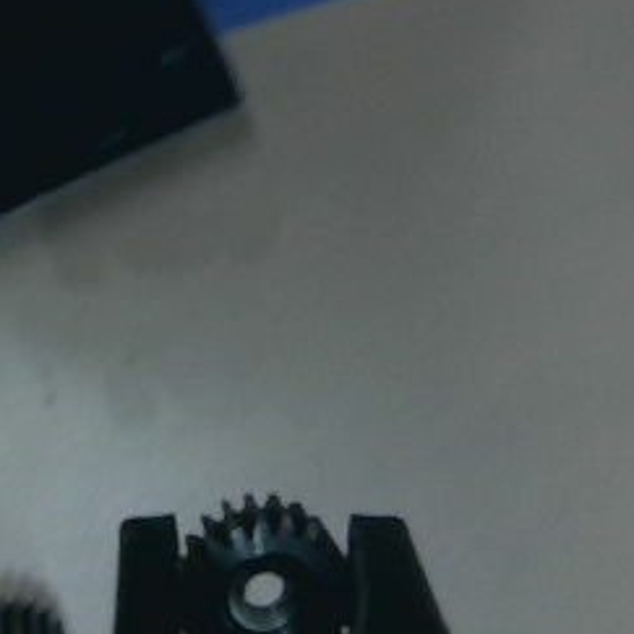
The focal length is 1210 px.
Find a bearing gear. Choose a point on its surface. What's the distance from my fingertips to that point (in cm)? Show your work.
Where the fingertips would meet: at (262, 592), depth ≈ 16.0 cm
Bearing gear: at (262, 577), depth ≈ 14.5 cm
Ahead = object depth − fingertip depth = 14.5 − 16.0 = -1.5 cm
Right of the fingertips ≈ -0.1 cm
Down from the fingertips ≈ -0.7 cm
Total distance = √(ahead² + right² + down²) = √((-1.5)² + (-0.1)² + (-0.7)²) = 1.7 cm
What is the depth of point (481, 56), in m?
0.196
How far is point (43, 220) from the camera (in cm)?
19.3
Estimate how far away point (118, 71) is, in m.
0.179
